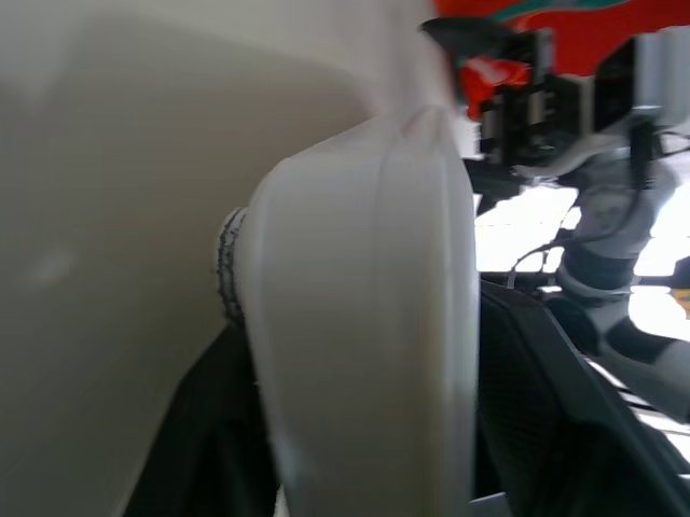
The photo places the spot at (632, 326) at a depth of 38 cm.
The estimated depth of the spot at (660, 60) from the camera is 22 cm.
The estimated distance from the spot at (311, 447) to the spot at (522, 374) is 3 cm.
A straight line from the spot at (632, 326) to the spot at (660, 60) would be 25 cm long.
